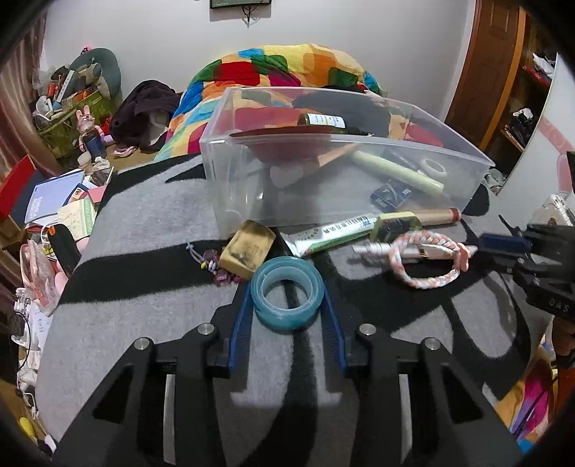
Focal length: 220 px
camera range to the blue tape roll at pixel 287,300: 0.126 m
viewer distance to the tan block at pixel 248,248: 0.131 m
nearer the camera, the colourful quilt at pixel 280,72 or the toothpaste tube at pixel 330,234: The toothpaste tube
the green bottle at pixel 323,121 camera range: 0.217 m
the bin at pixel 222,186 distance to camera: 0.122 m
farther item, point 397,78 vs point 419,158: Point 397,78
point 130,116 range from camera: 0.596 m
